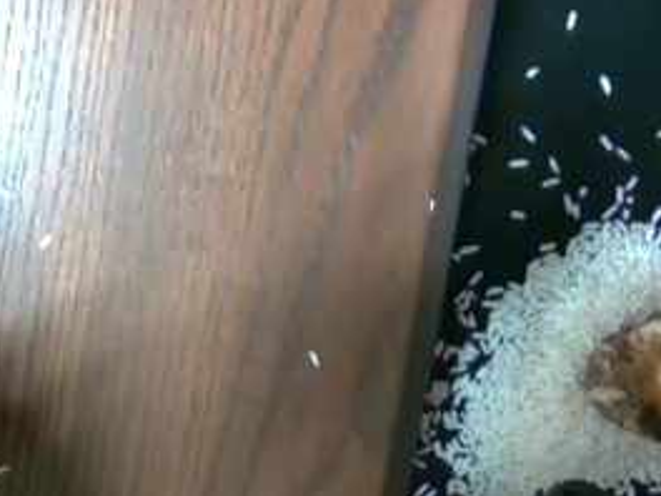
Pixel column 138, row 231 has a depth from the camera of 29 cm.
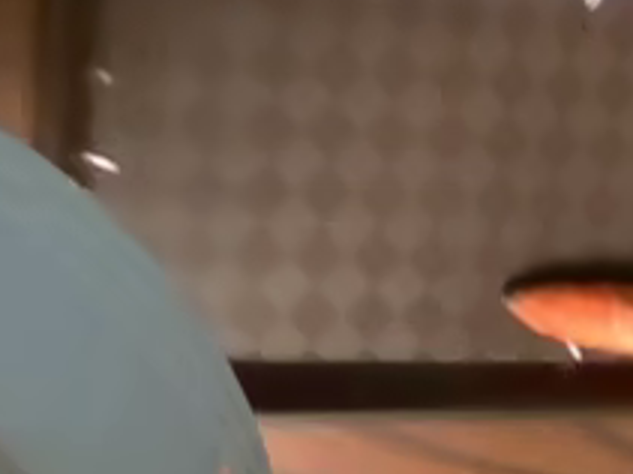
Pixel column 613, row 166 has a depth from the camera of 30 cm.
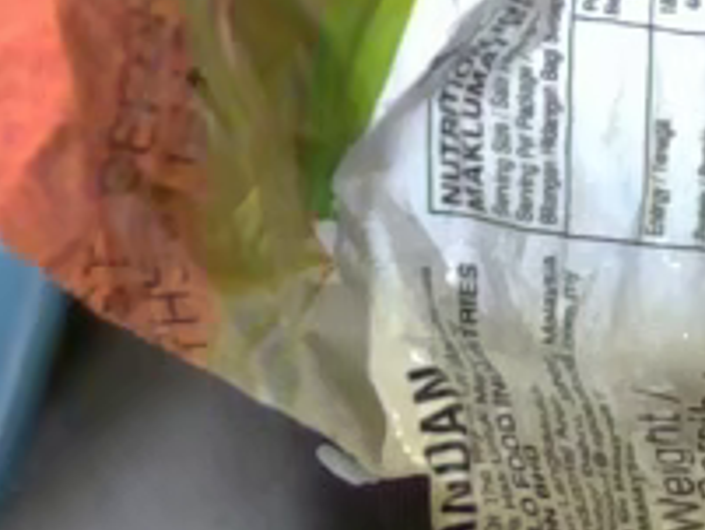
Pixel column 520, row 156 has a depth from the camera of 8 cm.
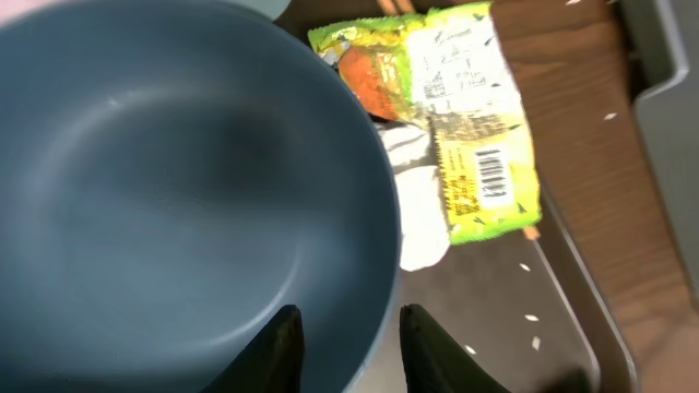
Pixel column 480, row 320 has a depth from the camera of 21 cm.
